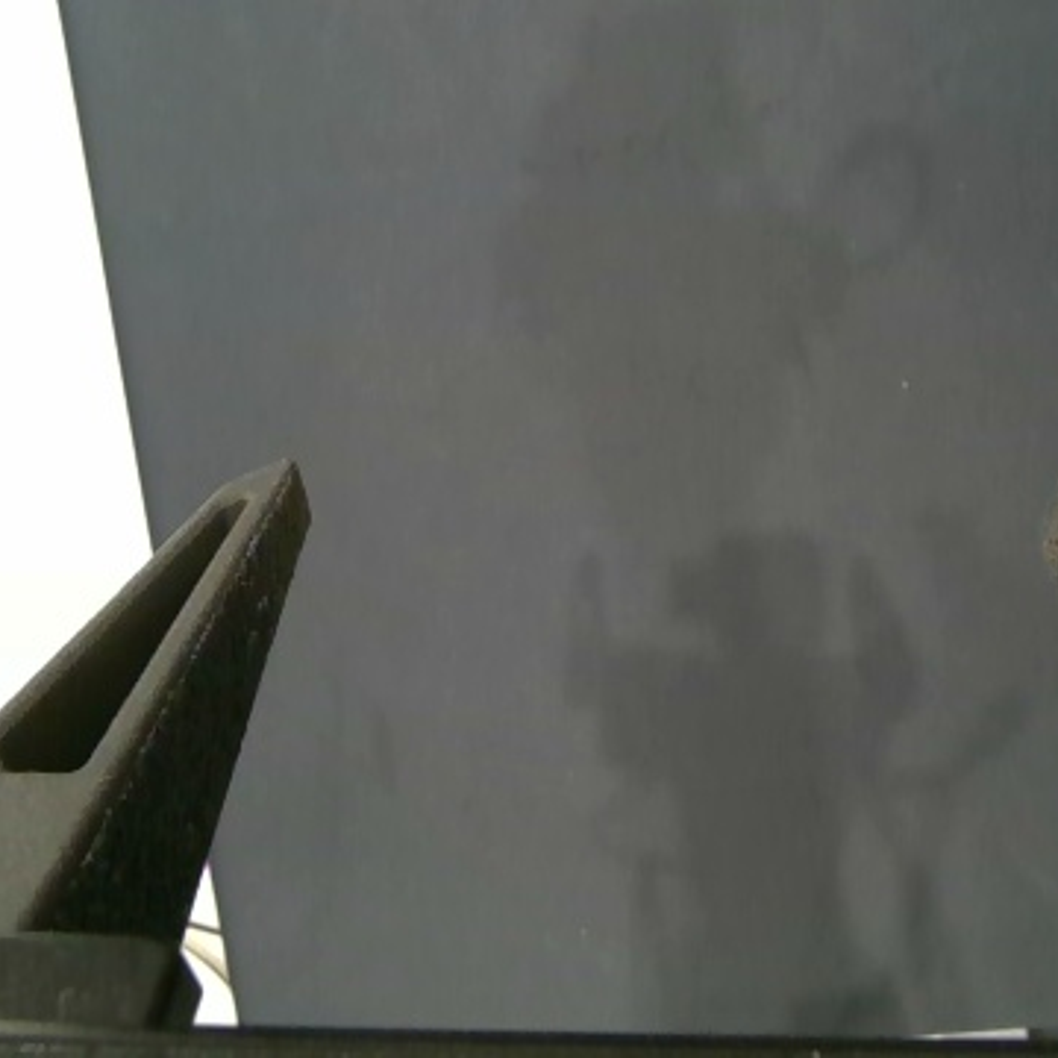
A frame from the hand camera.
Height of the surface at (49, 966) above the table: 320 mm
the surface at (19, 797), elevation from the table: 310 mm
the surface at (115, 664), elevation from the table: 294 mm
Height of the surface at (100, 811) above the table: 309 mm
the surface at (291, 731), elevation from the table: 0 mm
